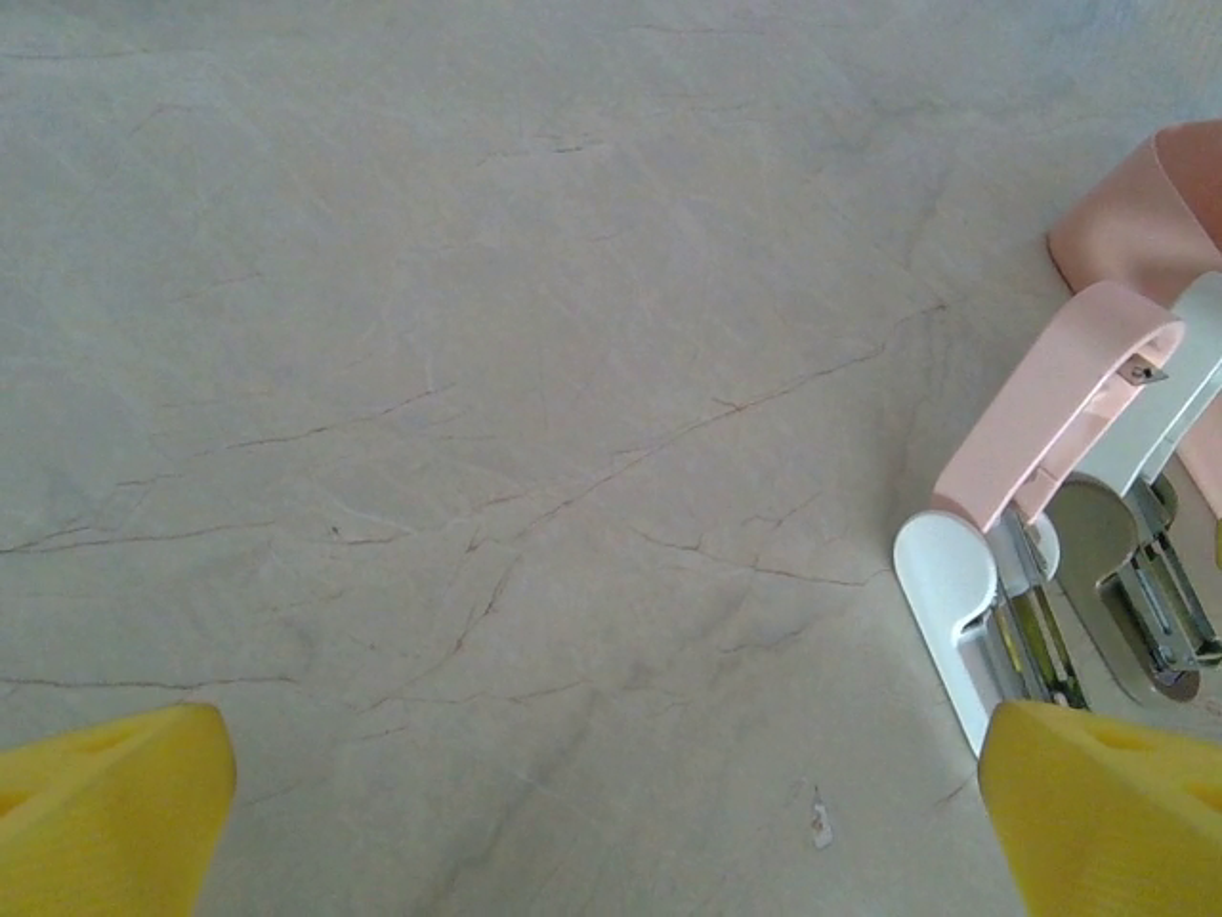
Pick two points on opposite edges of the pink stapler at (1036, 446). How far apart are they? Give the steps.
Actual size: about 9.9 cm
Edge pixels: (962, 728), (1077, 294)
Size in the image = sqrt((1077 - 962)^2 + (728 - 294)^2) = 449 px
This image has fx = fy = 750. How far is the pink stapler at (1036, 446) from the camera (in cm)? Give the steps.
Depth = focal length * actual size / size in the image = 750 * 9.9 / 449 = 16.5 cm
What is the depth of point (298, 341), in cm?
14.4
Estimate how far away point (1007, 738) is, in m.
0.088
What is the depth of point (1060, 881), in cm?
7.9
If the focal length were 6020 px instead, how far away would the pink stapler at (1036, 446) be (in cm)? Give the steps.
Depth = focal length * actual size / size in the image = 6020 * 9.9 / 449 = 132.7 cm
